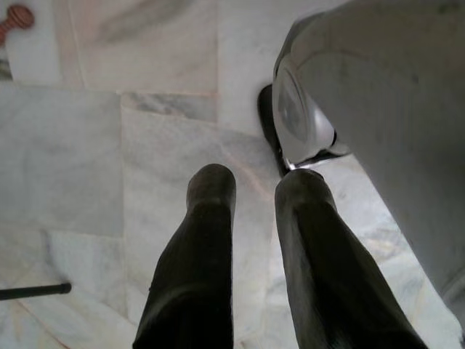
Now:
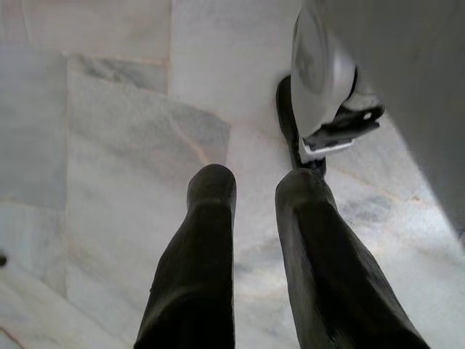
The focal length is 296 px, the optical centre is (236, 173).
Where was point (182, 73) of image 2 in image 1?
[230, 103]
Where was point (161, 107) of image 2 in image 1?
[212, 135]
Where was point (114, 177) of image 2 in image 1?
[169, 203]
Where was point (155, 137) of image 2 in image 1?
[206, 163]
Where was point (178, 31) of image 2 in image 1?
[225, 64]
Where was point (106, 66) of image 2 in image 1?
[157, 101]
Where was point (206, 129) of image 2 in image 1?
[256, 152]
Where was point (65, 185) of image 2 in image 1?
[123, 213]
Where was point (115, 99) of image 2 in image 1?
[167, 131]
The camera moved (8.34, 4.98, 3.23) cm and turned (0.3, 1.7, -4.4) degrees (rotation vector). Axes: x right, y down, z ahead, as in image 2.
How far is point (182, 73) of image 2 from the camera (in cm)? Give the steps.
Match in image 1: (230, 103)
Lens distortion: small
With the camera's turn undone = (230, 103) rotated by (-0.3, -1.7, 4.4) degrees = (227, 104)
Disparity in x = 227 − 182 = 45 px
Pixels from centre = 227 − 236 = -9 px
Depth = (focal length × move right − pixels from centre × move ahead) ÷ disparity = (296 × 8.34 − (-9) × 3.23) ÷ 45 = (2468.64 − (-29.07)) ÷ 45 = 2497.71 ÷ 45 = 55.5 cm
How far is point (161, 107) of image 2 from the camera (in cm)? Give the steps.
Match in image 1: (212, 135)
Lens distortion: small
With the camera's turn undone = (212, 135) rotated by (-0.3, -1.7, 4.4) degrees = (206, 134)
Disparity in x = 206 − 161 = 45 px
Pixels from centre = 206 − 236 = -30 px
Depth = (focal length × move right − pixels from centre × move ahead) ÷ disparity = (296 × 8.34 − (-30) × 3.23) ÷ 45 = (2468.64 − (-96.9)) ÷ 45 = 2565.54 ÷ 45 = 57.0 cm
